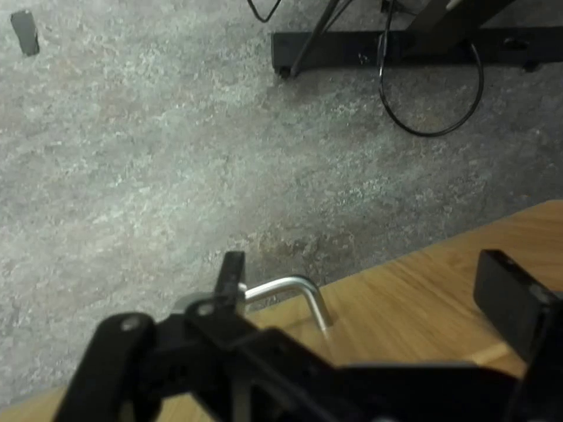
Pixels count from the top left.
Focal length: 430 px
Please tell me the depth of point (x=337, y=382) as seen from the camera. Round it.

8 centimeters

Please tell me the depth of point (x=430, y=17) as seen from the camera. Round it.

73 centimeters

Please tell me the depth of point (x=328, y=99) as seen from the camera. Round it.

95 centimeters

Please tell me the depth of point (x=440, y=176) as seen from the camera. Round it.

96 centimeters

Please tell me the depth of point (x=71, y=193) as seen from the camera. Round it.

95 centimeters

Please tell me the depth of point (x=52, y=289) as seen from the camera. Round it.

95 centimeters

